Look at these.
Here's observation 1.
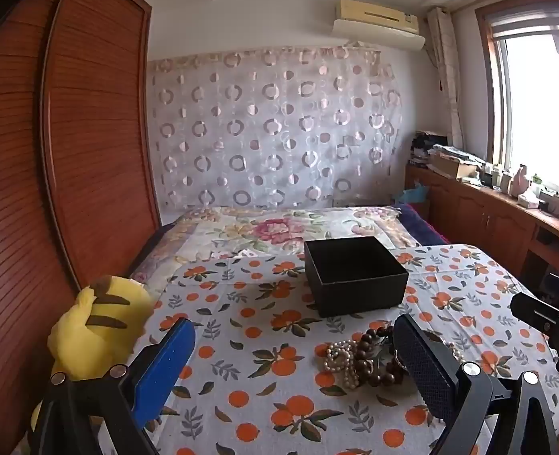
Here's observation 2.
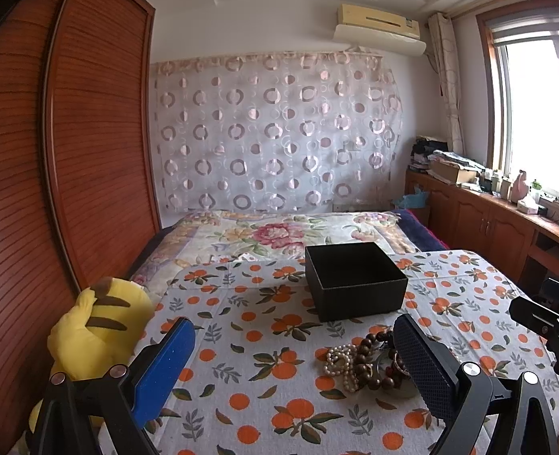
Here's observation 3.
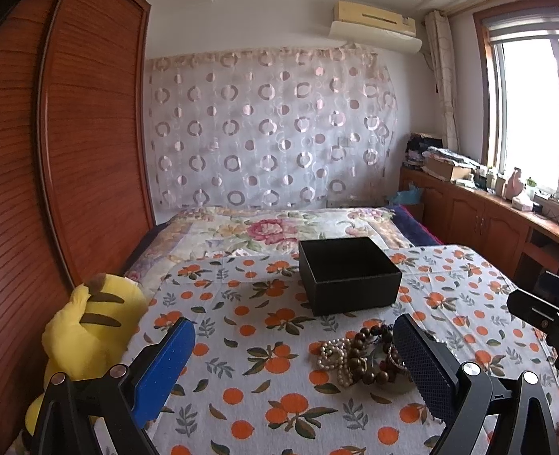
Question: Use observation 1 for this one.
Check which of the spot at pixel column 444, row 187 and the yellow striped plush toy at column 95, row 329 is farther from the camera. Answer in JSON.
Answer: {"value": "spot at pixel column 444, row 187"}

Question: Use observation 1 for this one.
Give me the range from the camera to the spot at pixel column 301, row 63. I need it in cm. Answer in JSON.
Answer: {"value_cm": 182}

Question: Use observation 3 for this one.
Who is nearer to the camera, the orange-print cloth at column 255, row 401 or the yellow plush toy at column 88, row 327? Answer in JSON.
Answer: {"value": "orange-print cloth"}

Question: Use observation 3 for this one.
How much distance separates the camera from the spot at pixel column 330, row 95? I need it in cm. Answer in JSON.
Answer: {"value_cm": 194}

